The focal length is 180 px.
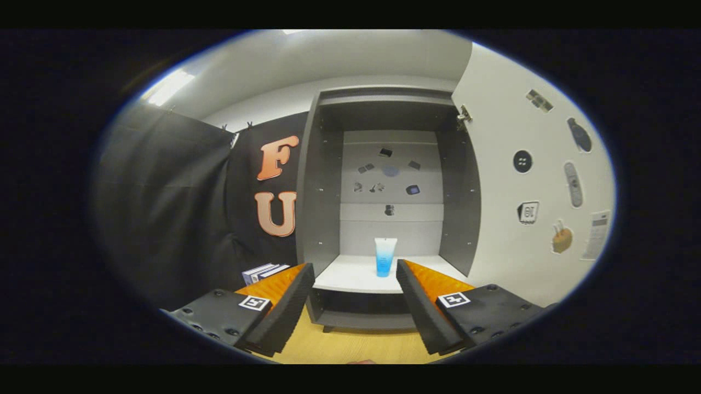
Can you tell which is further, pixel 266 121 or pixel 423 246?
pixel 266 121

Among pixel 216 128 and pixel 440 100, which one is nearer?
pixel 440 100

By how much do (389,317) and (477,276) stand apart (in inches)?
13.22

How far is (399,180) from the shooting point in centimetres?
66.3

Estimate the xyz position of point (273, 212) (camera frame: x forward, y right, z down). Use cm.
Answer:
(96.3, -47.9, 5.6)

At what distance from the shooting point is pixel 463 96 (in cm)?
32.7

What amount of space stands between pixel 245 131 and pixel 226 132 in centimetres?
17.3

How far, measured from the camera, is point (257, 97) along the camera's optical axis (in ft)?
7.308

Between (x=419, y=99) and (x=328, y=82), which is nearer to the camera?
(x=419, y=99)

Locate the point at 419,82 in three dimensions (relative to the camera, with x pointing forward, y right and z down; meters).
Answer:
(2.075, 1.016, -2.210)

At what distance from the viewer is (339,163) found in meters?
0.645

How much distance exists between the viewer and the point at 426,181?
0.648 metres

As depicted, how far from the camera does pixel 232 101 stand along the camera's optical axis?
2132 millimetres

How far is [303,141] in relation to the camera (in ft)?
1.246

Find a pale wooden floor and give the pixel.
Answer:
(350,345)

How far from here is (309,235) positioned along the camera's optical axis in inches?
16.24

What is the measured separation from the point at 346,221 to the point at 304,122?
84.0 centimetres

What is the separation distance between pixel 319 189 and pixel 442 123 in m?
0.518
